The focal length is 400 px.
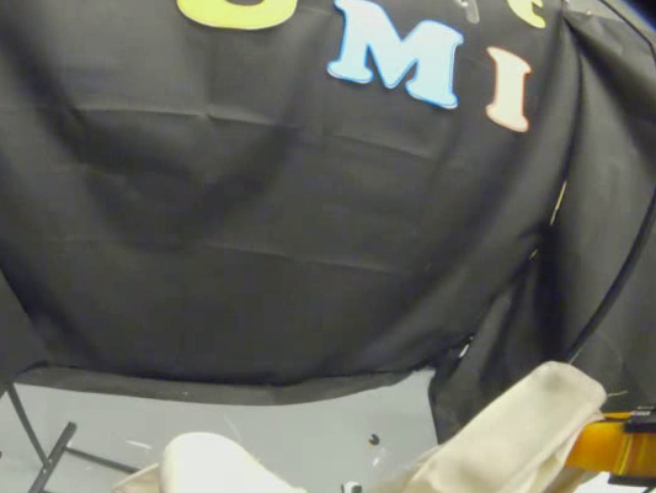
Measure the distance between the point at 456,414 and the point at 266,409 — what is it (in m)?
0.425

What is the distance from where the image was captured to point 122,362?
610mm

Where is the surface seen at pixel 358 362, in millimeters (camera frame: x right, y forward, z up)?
(72, 771, -260)

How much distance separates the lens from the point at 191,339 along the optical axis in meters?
0.622

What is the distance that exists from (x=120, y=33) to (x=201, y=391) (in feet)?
2.287

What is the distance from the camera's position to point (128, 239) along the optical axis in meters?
0.498

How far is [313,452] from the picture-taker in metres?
0.624

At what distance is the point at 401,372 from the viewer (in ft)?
2.768

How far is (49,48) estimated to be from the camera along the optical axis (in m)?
0.342

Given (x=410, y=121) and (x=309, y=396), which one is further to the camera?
(x=309, y=396)

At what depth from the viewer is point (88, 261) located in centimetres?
49.4

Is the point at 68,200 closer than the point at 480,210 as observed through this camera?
Yes

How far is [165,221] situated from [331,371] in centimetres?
47.7

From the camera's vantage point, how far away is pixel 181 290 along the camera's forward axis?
0.567 metres

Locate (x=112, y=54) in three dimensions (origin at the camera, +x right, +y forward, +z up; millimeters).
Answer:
(-226, 376, 279)

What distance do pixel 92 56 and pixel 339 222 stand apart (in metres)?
0.420

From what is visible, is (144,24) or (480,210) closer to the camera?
(144,24)

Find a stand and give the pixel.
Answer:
(48, 462)
